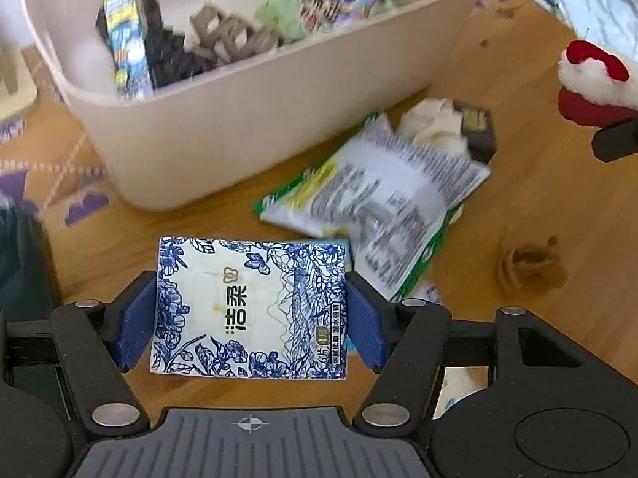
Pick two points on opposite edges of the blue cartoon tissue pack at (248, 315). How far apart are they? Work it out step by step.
Real span ≈ 4.0 cm
Edge pixels: (247, 377), (251, 241)
Span in pixels = sqrt((251 - 247)^2 + (377 - 241)^2) = 136 px
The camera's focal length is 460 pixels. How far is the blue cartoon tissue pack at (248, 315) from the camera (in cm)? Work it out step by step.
Depth = focal length * real span / span in pixels = 460 * 4.0 / 136 = 13.5 cm
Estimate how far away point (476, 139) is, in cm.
28.3
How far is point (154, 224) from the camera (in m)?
0.282
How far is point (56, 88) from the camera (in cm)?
34.9
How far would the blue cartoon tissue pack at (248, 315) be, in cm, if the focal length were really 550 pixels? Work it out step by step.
Depth = focal length * real span / span in pixels = 550 * 4.0 / 136 = 16.2 cm
